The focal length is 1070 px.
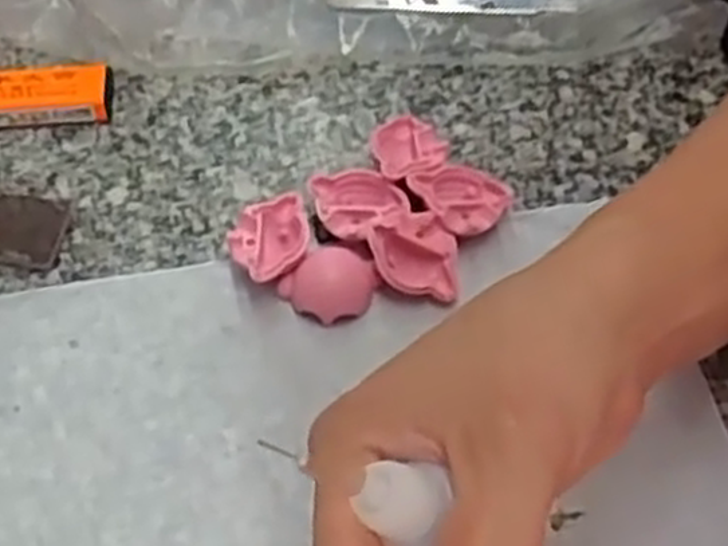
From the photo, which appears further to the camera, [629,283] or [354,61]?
[354,61]

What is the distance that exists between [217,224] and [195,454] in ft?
0.301

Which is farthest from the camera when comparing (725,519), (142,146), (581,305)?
(142,146)

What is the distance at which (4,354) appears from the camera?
370mm

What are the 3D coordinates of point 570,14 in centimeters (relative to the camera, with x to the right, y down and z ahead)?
(8.5, -10.6, 44.2)

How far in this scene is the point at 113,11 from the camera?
1.439 ft

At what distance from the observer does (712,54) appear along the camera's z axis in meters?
0.442

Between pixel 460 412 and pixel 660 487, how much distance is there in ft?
0.429

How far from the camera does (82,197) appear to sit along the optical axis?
1.330 ft

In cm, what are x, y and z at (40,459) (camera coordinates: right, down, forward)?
(-10.7, 6.2, 35.0)

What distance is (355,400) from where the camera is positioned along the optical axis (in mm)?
259

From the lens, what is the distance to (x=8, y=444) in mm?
352

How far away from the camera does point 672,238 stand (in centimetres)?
29.3

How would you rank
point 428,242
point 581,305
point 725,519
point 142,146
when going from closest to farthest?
point 581,305 < point 725,519 < point 428,242 < point 142,146

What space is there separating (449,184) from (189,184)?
10.0 cm

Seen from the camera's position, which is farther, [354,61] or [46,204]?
[354,61]

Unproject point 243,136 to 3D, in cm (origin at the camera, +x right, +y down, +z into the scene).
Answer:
(-4.8, -5.4, 42.1)

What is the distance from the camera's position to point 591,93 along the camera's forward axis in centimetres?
43.3

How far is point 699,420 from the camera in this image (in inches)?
14.07

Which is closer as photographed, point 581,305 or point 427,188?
point 581,305

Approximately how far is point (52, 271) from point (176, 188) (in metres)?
0.057

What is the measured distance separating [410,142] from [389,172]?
23mm

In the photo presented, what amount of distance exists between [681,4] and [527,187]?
0.117m
